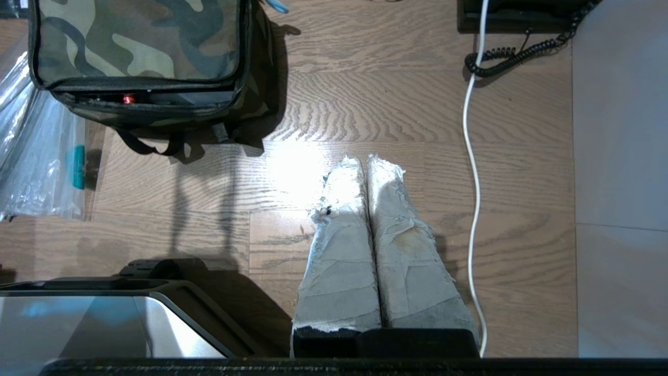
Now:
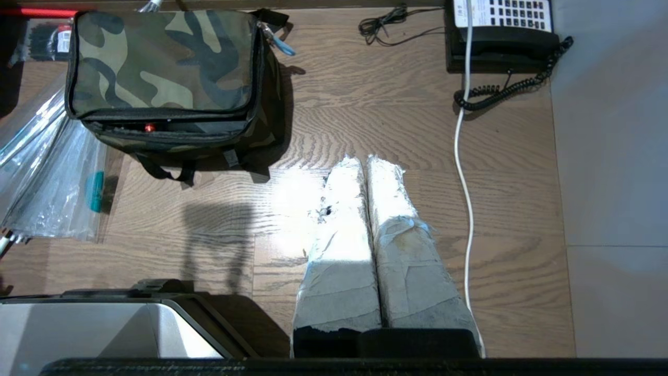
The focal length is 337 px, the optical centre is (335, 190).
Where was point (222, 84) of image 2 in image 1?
[205, 49]
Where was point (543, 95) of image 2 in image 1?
[562, 59]
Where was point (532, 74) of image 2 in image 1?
[553, 34]
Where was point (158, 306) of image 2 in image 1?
[146, 299]
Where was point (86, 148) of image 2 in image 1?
[62, 119]
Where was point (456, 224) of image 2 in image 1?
[462, 200]
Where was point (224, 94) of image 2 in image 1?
[209, 61]
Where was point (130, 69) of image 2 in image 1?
[100, 31]
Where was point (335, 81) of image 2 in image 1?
[334, 43]
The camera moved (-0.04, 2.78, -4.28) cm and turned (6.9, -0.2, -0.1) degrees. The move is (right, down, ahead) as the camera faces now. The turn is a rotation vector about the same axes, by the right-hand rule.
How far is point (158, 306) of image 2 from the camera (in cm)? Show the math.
In image 1: (146, 299)
Lens distortion: small
With the camera's turn undone = (146, 299) rotated by (-6.9, 0.2, 0.1) degrees = (138, 345)
Shift in y = 345 - 306 = 39 px
Pixels from centre = 345 - 190 = 155 px
Depth = (focal length · move down - pixels from centre · move ahead) / shift = (337 · 2.78 - 155 · (-4.28)) / 39 = (936.86 - (-663.4)) / 39 = 1600.26 / 39 = 41.0 cm
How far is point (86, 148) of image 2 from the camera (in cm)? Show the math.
In image 1: (62, 119)
Lens distortion: small
With the camera's turn undone = (62, 119) rotated by (-6.9, 0.2, 0.1) degrees = (69, 160)
Shift in x = 69 - 86 = -17 px
Pixels from centre = 69 - 335 = -266 px
Depth = (focal length · move right - pixels from centre · move ahead) / shift = (337 · (-0.04) - (-266) · (-4.28)) / (-17) = (-13.48 - 1138.48) / (-17) = -1151.96 / (-17) = 67.8 cm
